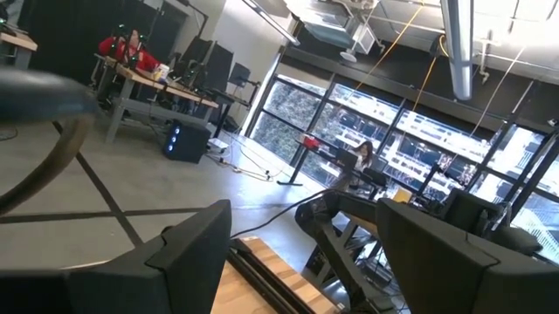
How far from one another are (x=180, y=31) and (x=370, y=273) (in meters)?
3.93

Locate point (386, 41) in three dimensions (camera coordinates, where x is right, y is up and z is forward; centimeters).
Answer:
(170.4, 192.1, 456.1)

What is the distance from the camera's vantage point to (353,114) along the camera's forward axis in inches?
185.01

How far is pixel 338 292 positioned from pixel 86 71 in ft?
12.68

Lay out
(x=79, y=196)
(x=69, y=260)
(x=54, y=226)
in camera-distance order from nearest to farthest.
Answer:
(x=69, y=260), (x=54, y=226), (x=79, y=196)

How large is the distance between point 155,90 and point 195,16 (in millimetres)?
1444

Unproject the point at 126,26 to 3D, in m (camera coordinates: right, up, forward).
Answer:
(-1.996, 1.716, 3.607)

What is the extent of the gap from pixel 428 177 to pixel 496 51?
180.7 centimetres

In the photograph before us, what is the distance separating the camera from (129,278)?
4.6 cm

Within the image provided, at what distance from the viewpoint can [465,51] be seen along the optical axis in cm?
279.3

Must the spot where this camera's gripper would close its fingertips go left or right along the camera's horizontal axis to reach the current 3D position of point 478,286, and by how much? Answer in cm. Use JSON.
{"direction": "right", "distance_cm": 3.2}

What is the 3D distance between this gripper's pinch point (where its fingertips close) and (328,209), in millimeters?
560

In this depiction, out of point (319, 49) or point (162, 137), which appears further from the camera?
point (319, 49)

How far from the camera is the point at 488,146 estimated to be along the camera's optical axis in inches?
145.46

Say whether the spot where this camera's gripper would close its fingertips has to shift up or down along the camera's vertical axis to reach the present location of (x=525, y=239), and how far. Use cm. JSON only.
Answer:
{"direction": "down", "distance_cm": 9.1}

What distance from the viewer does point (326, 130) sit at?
4.89 m

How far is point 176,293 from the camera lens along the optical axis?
62mm

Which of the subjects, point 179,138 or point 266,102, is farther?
point 266,102

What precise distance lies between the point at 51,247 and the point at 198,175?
6.557 ft

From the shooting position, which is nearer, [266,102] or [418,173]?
[418,173]

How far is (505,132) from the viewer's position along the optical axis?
364.6 centimetres

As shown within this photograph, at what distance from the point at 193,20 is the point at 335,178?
325.6 centimetres

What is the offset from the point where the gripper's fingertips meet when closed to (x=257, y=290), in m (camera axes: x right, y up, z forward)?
(-0.068, -0.292, 0.563)

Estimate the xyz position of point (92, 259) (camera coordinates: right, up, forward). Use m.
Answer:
(-1.082, -0.571, 1.603)

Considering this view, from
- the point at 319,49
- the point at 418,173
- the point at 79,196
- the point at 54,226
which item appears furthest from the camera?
the point at 319,49

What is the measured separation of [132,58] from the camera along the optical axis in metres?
3.20

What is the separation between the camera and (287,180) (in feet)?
16.46
